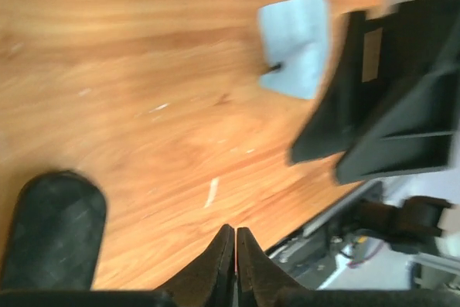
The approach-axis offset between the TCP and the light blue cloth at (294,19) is 0.35 m.
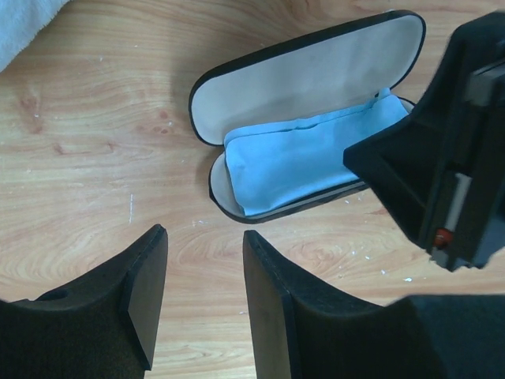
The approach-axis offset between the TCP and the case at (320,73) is 0.13 m.
